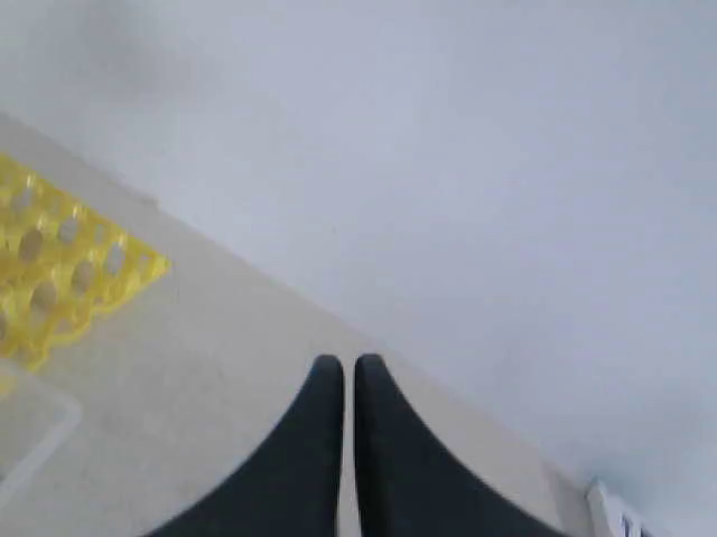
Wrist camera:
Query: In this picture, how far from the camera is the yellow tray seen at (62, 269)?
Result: 17.7 inches
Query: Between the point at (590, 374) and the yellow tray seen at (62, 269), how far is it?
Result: 23.0 inches
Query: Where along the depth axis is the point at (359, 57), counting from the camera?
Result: 23.9 inches
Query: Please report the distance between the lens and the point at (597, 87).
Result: 22.8 inches
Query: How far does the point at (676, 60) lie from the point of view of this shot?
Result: 22.2 inches
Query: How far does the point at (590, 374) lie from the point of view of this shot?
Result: 26.5 inches
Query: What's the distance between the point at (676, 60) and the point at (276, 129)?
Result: 16.8 inches
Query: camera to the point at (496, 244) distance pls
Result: 25.4 inches
